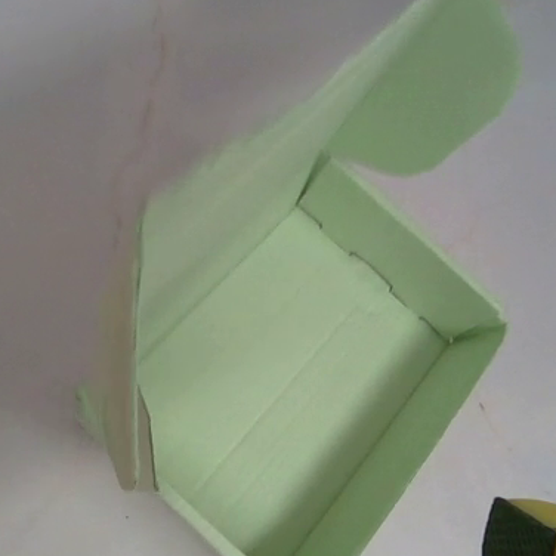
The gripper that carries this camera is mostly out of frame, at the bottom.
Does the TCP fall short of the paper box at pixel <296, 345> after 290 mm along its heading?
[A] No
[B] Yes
[A] No
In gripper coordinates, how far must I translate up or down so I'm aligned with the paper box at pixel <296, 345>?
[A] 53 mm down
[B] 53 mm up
[A] 53 mm down
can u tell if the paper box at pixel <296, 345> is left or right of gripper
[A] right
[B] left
[A] right
